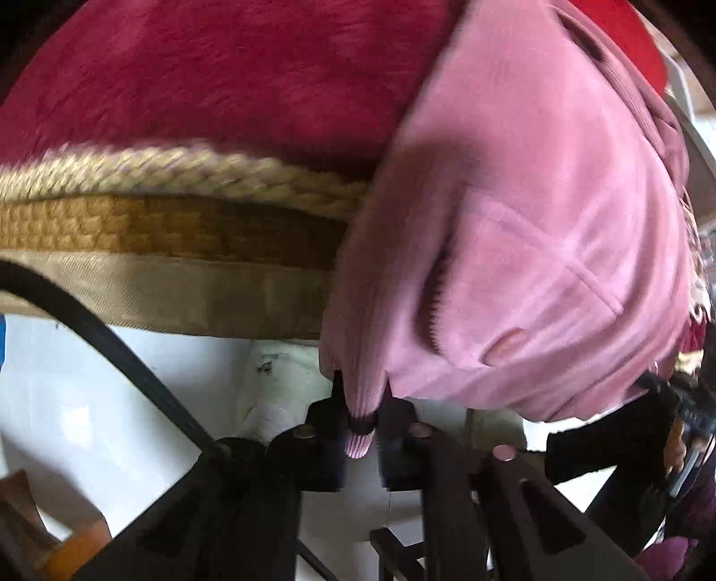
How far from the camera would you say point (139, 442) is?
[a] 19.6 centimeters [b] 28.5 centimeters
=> a
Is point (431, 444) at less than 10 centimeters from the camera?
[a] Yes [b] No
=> a
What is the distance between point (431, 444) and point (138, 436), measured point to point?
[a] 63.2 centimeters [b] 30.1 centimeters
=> b
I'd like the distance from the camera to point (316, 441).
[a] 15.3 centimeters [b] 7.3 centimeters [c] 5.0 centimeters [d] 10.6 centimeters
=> b
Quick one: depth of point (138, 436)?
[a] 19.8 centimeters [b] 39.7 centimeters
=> a
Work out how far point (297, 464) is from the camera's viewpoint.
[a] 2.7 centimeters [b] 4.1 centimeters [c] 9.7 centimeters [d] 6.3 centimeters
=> d
